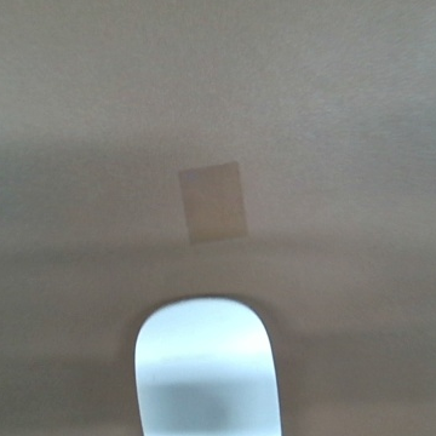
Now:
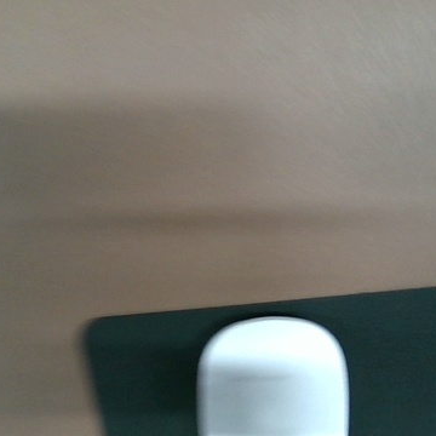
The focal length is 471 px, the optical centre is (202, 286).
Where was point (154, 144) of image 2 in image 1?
out of view
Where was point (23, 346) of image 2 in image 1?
out of view
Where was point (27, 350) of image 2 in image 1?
out of view
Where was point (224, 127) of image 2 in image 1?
out of view
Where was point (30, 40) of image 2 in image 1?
out of view
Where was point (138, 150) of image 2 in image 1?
out of view
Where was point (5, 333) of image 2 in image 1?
out of view
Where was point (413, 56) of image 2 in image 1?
out of view
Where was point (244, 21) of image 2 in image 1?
out of view
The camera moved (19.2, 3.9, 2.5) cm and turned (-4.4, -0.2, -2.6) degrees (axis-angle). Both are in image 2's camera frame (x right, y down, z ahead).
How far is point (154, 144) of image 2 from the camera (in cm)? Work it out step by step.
Match in image 1: out of view, so can't triangulate
Estimated depth ≈ 17.3 cm
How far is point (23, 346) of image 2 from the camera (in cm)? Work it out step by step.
Match in image 1: out of view, so can't triangulate
Estimated depth ≈ 20.4 cm
